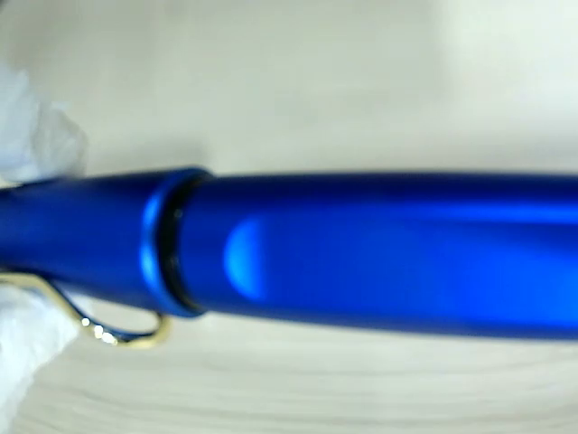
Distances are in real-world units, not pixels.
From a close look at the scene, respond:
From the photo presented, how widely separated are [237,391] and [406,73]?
0.06m

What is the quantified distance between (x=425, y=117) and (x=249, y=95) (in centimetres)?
2.9

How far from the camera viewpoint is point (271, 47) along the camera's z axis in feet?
0.27

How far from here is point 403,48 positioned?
7.4cm

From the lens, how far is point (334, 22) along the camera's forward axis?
0.253 feet

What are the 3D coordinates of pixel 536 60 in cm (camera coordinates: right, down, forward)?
(3.1, -2.4, 6.6)

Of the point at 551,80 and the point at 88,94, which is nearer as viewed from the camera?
the point at 551,80

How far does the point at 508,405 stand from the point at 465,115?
4.3cm

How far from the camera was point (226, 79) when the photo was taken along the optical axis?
0.280ft

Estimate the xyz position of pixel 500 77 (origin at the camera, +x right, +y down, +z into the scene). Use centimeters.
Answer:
(2.6, -2.1, 6.8)

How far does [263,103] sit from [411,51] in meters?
0.03

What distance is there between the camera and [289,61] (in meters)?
0.08

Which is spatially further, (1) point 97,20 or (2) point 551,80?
(1) point 97,20

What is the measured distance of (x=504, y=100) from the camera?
6.9 centimetres

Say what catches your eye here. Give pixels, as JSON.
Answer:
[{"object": "blue pen", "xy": [379, 253]}]

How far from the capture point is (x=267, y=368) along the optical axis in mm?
89

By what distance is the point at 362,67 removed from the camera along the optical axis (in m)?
0.08
